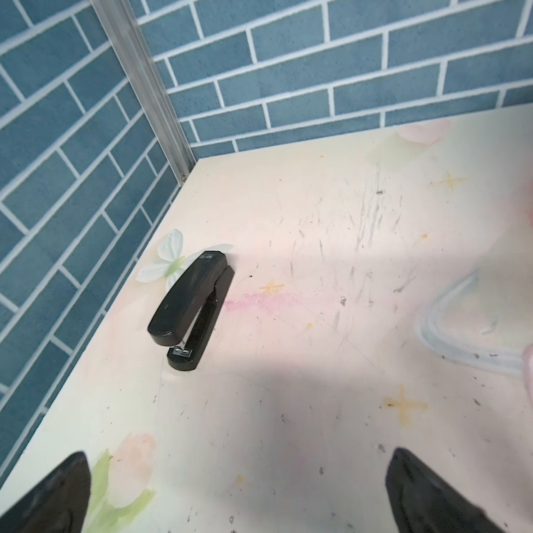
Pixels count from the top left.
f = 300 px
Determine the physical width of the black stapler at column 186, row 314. roughly 0.051 m
